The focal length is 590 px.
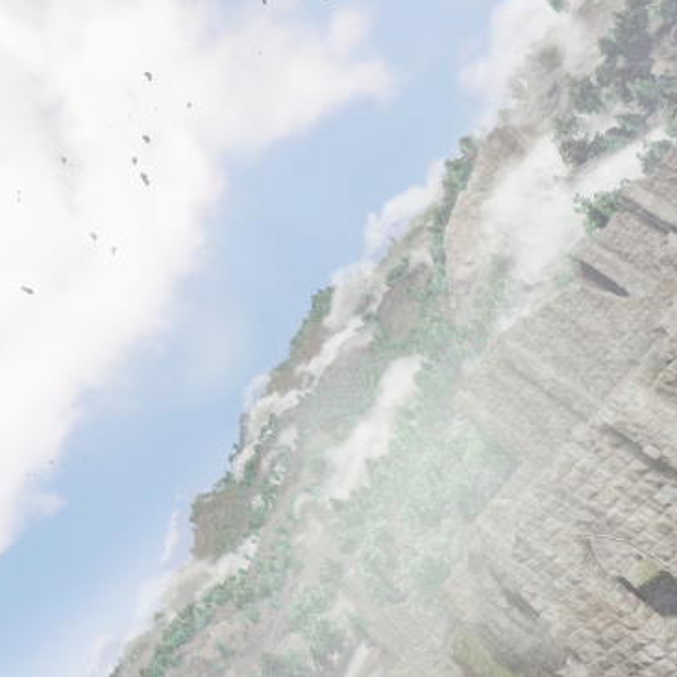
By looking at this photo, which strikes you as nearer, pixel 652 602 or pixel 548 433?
pixel 652 602

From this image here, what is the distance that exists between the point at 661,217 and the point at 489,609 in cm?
2791

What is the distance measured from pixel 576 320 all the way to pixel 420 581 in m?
42.2

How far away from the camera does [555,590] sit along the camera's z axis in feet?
63.5

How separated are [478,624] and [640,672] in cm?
913

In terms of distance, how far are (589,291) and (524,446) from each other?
35.2 feet

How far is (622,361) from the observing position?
118 feet

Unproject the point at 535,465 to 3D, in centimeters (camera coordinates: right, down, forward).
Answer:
(1208, 820, 3858)

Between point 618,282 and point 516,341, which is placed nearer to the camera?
point 516,341

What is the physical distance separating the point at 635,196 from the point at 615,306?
33.6 feet

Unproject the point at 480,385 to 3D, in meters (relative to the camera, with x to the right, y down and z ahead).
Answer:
(9.16, 3.42, 40.97)

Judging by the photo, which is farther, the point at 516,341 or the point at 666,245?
the point at 516,341

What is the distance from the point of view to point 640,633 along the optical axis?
1824 centimetres

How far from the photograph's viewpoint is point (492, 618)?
87.4 feet

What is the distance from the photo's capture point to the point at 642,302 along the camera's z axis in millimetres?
34843

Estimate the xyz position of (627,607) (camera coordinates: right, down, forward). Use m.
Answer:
(8.46, 8.12, 18.30)

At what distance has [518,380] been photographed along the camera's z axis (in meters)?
39.5

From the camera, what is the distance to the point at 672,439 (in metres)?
16.2

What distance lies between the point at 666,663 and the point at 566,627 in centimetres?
267

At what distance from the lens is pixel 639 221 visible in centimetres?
4263

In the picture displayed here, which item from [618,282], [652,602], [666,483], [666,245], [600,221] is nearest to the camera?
[666,483]

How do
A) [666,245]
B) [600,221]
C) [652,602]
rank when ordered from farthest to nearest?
[600,221] > [666,245] > [652,602]

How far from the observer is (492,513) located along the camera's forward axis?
103 feet
